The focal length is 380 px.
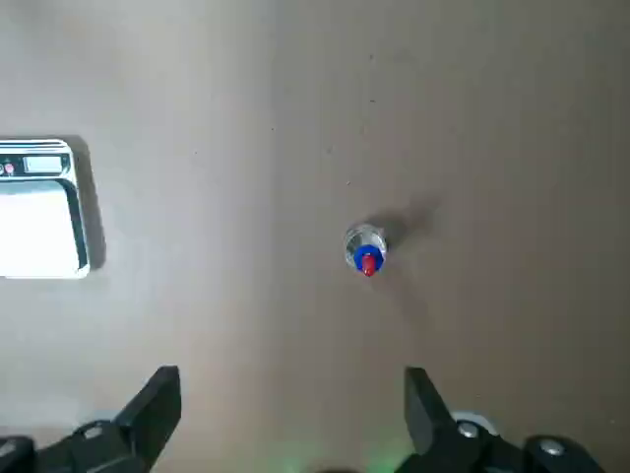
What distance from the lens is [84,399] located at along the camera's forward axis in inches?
25.50

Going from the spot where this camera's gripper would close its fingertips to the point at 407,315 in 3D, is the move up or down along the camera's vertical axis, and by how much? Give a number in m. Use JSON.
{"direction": "down", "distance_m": 0.066}

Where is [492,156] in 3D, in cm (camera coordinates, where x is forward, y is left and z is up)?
(53.2, -24.7, 11.5)

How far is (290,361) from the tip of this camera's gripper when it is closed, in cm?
48.5

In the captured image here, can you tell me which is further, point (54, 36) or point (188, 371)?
point (188, 371)

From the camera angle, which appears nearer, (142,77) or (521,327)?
(142,77)

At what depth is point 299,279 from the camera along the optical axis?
1.917 feet

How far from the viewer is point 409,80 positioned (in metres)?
0.513

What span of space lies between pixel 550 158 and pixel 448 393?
0.394 meters

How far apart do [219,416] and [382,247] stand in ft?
1.349

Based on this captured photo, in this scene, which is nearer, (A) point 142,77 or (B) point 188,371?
(A) point 142,77

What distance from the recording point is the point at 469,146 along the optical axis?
0.530m

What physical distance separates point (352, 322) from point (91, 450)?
528 millimetres

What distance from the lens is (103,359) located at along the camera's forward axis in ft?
2.060

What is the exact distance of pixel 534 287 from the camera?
1.885ft

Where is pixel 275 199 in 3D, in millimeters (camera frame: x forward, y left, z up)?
(557, 60, 56)

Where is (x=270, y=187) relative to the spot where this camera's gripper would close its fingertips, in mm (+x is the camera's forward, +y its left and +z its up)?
(398, 58, 128)

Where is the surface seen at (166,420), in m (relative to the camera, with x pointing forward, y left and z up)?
(0.128, 0.050, -0.062)

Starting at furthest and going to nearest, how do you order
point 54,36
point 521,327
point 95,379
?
point 95,379 → point 521,327 → point 54,36

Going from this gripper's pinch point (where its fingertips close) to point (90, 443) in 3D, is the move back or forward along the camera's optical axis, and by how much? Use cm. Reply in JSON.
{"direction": "back", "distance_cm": 6.4}

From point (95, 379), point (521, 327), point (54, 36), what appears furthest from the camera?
point (95, 379)

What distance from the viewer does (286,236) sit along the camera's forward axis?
22.41 inches

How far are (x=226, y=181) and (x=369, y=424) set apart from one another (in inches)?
18.13

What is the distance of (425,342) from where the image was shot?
60.2 centimetres

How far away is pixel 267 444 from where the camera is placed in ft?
2.151

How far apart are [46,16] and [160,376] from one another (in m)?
0.600

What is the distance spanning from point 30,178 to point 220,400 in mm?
447
